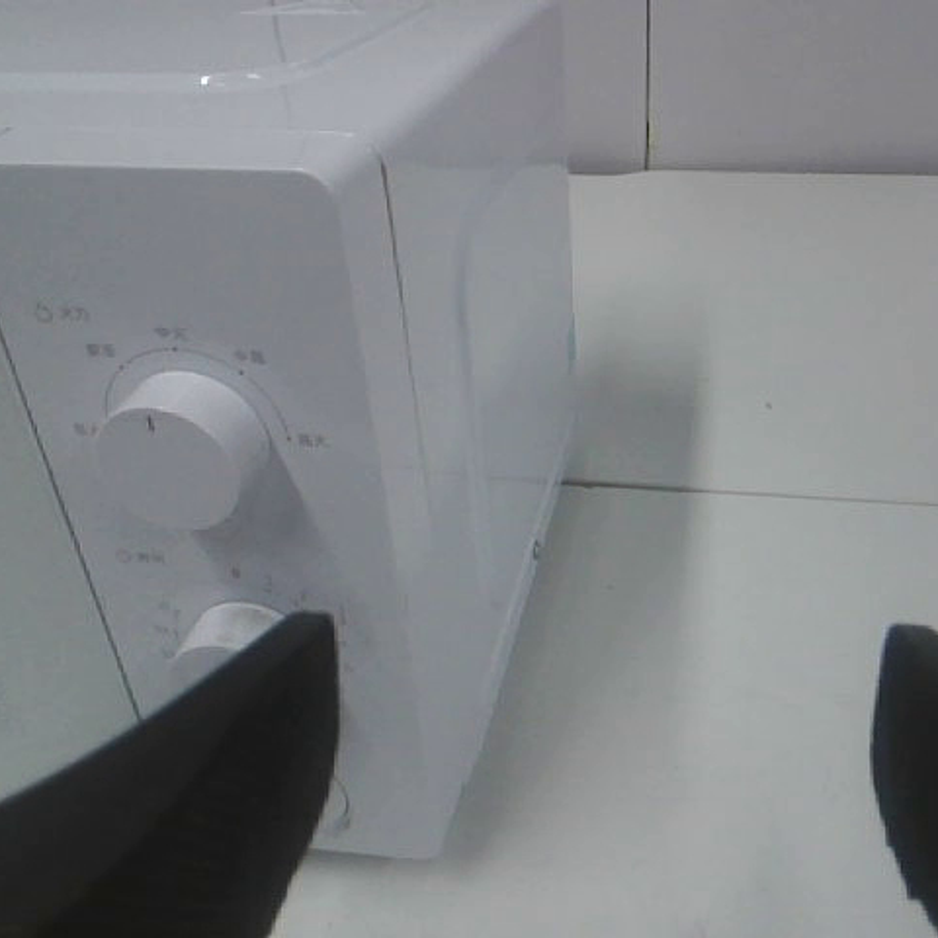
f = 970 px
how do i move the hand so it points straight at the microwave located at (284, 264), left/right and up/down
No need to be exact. left: 3 in and up: 1 in
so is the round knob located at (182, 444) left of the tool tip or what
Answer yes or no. yes
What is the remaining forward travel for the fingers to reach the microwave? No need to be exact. 5 in
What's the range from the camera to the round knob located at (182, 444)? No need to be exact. 9 in
